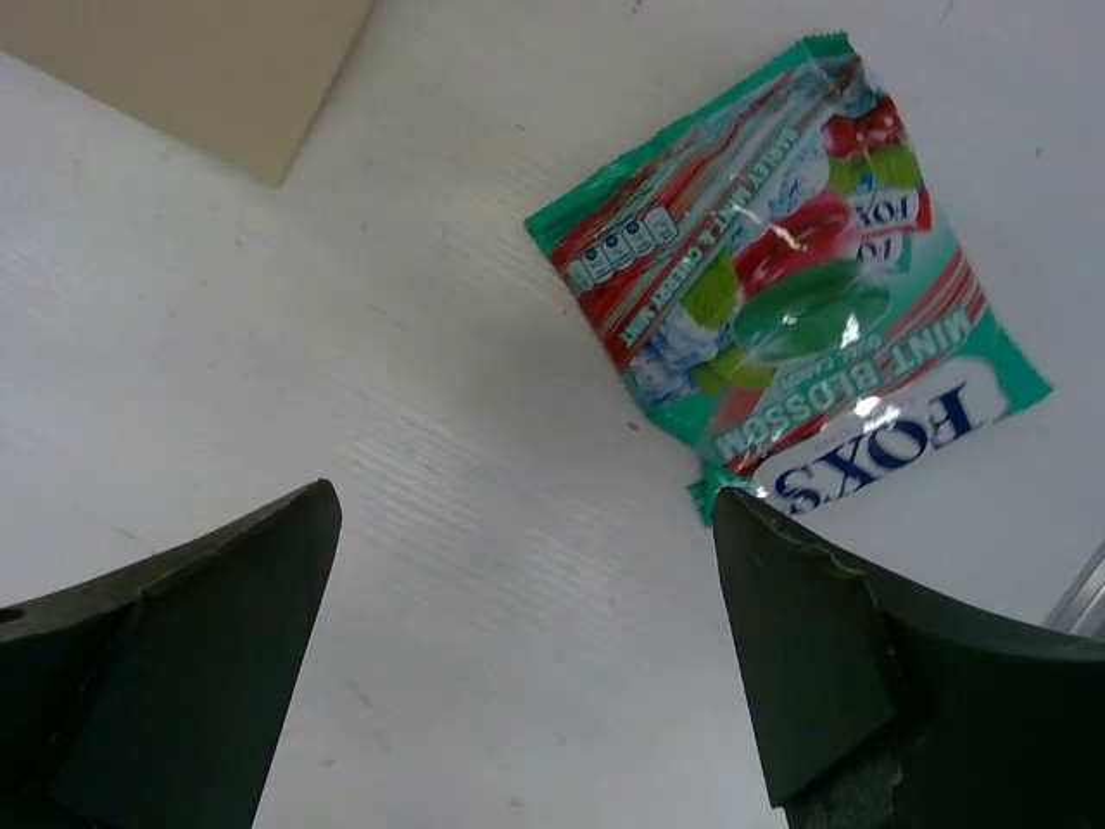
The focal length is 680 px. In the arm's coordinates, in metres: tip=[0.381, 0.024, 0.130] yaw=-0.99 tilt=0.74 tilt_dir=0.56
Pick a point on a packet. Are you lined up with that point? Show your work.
Packet: pixel (769, 275)
Where the gripper would land if lowered straight down: (532, 424)
Offset right in the picture: about 0.079 m
Offset up in the picture: about 0.055 m
Picture right, in the arm's axes = (cos(yaw), sin(yaw)) = (cos(-0.99), sin(-0.99)) = (0.549, -0.836)
Picture up, in the arm's axes = (-sin(yaw), cos(yaw)) = (0.836, 0.549)
Move = offset right * picture right + offset up * picture up = 0.079 * (0.549, -0.836) + 0.055 * (0.836, 0.549) = (0.089, -0.036) m
New position = tip + move = (0.381, 0.024) + (0.089, -0.036) = (0.470, -0.012) m
Length of the move = sqrt(0.089^2 + (-0.036)^2) = 0.096 m
Lined up (within 0.02 m)? 0.096 >= 0.02, so no
